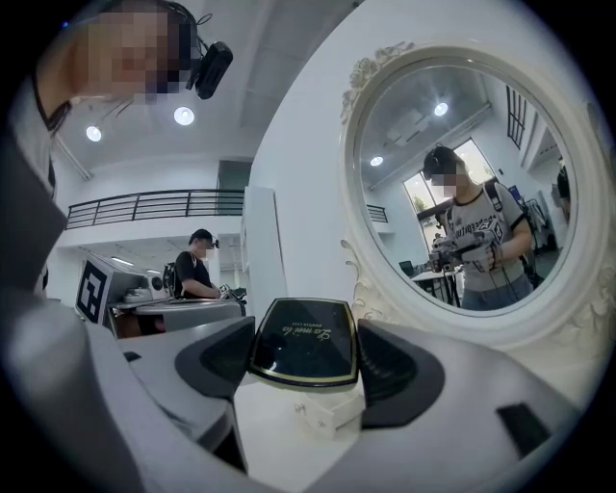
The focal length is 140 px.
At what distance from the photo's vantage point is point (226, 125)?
3.009 meters

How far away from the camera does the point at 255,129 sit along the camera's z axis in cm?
338.1

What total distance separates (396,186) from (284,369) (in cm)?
38.0

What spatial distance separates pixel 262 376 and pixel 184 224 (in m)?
3.910

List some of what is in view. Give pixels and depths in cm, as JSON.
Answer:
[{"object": "compact", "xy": [304, 342], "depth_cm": 9.1}]

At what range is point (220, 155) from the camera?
350.0 cm

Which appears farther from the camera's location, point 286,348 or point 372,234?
point 372,234

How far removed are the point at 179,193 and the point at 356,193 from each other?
14.167 ft

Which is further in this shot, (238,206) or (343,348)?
(238,206)

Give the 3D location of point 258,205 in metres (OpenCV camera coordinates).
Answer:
(-0.402, -0.316, 1.102)

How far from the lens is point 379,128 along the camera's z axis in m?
0.290

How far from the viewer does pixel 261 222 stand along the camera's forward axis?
41.94 inches

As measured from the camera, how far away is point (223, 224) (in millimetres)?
3070

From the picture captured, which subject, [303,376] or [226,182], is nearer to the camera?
[303,376]

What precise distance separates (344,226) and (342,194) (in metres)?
0.091

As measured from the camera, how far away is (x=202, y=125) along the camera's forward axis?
8.946ft

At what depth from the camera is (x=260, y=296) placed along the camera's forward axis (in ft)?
3.014

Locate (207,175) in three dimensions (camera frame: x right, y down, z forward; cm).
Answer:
(-282.6, -193.5, 334.4)
